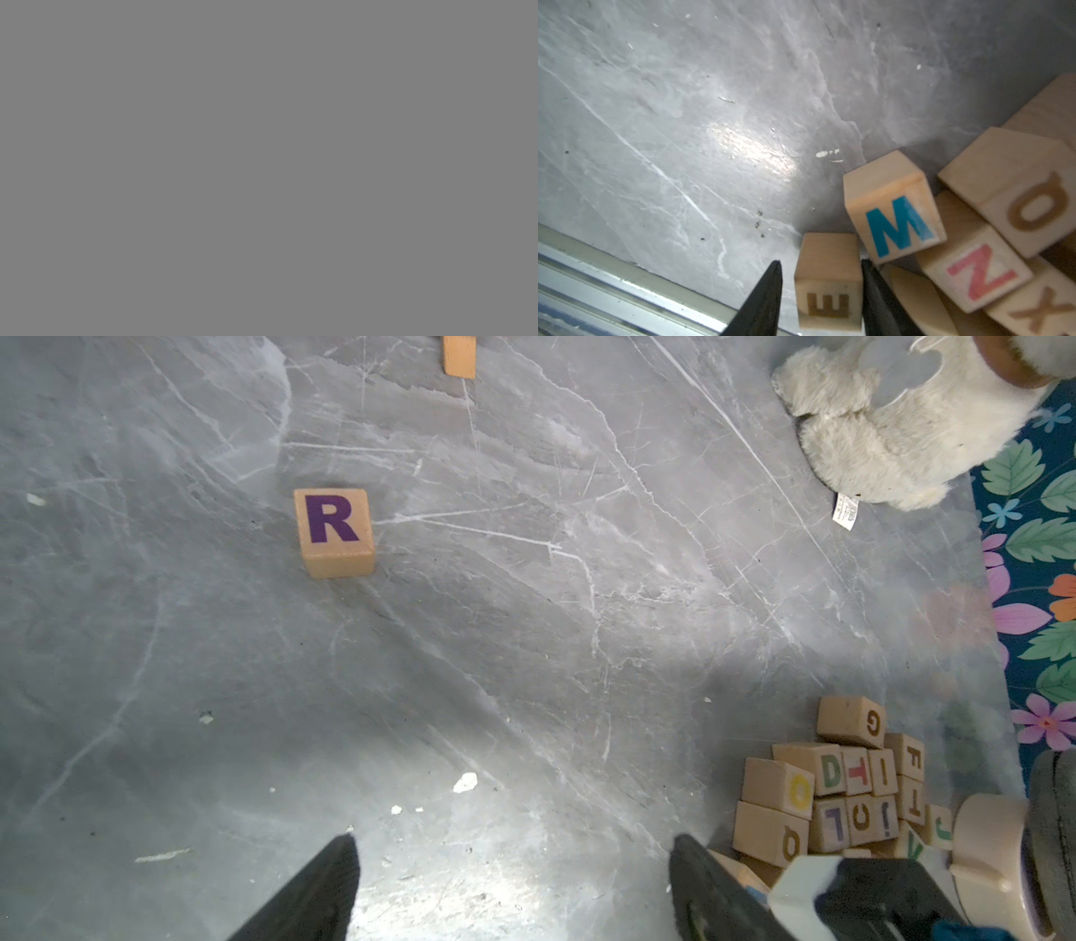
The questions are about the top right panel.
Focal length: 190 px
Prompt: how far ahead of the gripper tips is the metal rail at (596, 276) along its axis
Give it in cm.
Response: The remaining forward travel before the fingers are even with the metal rail at (596, 276) is 2.2 cm.

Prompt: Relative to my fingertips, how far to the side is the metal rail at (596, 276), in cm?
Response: The left/right gap between the gripper fingers and the metal rail at (596, 276) measures 15.3 cm left.

